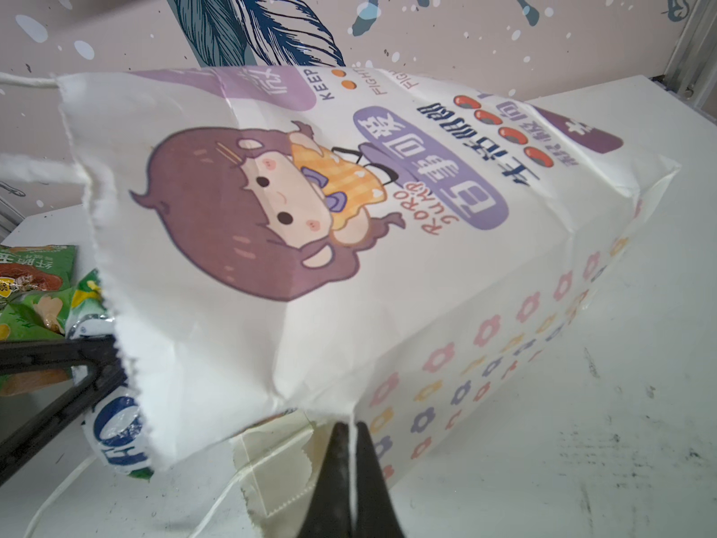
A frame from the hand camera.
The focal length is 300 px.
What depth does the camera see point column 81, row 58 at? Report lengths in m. approx. 0.423 metres
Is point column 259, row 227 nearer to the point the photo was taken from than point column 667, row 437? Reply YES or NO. YES
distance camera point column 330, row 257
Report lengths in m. approx. 0.105 metres
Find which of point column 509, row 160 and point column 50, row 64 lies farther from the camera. point column 50, row 64
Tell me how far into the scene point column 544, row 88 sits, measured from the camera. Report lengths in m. approx. 0.448 metres
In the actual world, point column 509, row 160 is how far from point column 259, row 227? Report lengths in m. approx. 0.134 metres
